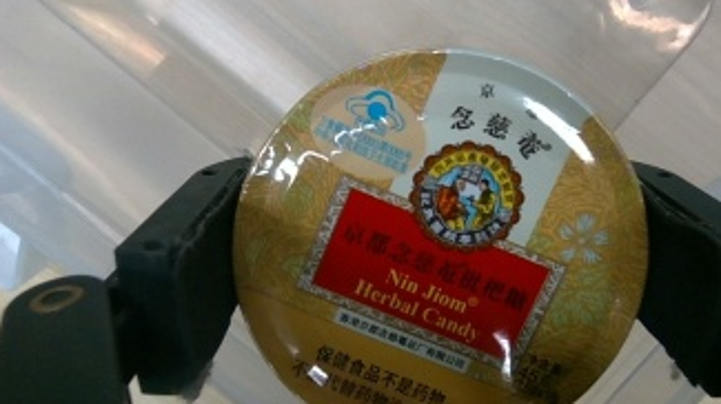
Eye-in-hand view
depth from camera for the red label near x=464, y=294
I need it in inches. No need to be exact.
3in
